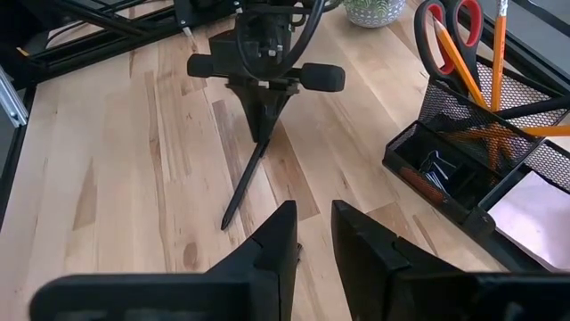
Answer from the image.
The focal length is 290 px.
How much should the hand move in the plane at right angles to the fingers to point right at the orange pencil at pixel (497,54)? Move 17.0 cm to the right and 5.5 cm up to align with the orange pencil at pixel (497,54).
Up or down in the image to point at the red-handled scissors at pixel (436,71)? Go up.
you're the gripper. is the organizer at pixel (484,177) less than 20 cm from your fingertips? No.
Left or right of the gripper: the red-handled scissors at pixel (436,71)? Right!
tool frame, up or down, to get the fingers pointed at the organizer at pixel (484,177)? To aim directly at the organizer at pixel (484,177), the end effector must shift, in its own frame, down.
